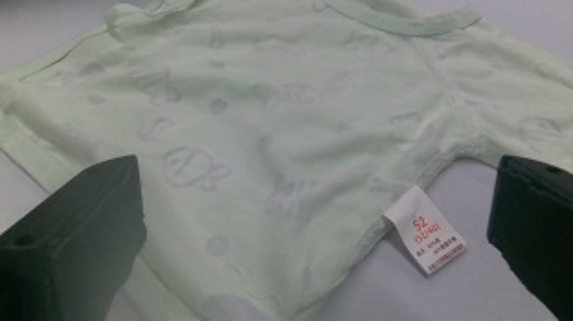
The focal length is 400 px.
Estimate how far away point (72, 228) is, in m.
0.066
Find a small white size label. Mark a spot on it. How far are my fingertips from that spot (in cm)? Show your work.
Where the fingertips would meet: pixel (311, 169), depth ≈ 11.2 cm
Small white size label: pixel (426, 241), depth ≈ 14.3 cm
Ahead = object depth - fingertip depth = 14.3 - 11.2 = 3.1 cm
Right of the fingertips ≈ 4.4 cm
Down from the fingertips ≈ 2.8 cm
Total distance = √(ahead² + right² + down²) = √(3.1² + 4.4² + 2.8²) = 6.1 cm
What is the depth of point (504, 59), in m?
0.214
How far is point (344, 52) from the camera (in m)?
0.220
